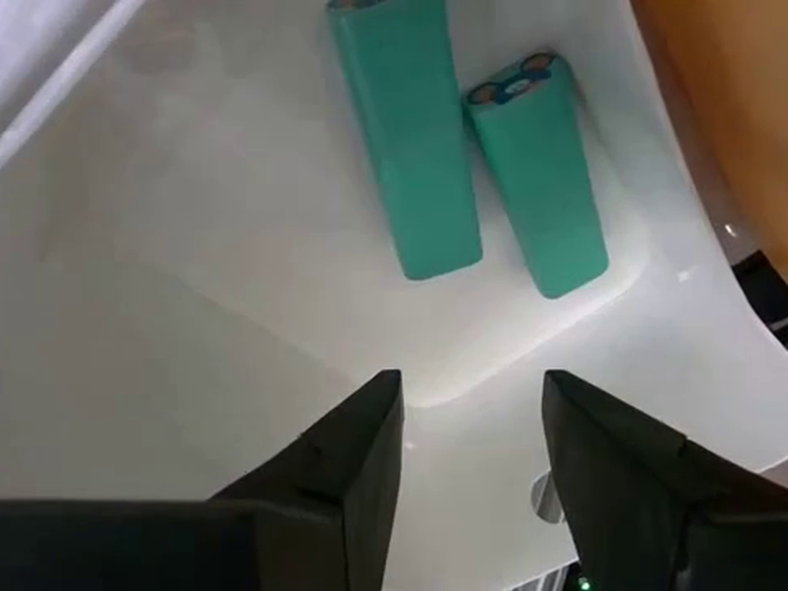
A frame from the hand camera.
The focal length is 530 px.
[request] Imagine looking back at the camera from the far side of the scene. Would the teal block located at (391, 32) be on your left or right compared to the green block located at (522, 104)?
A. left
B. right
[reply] B.
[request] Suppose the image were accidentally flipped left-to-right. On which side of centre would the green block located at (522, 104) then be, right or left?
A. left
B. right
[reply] A.
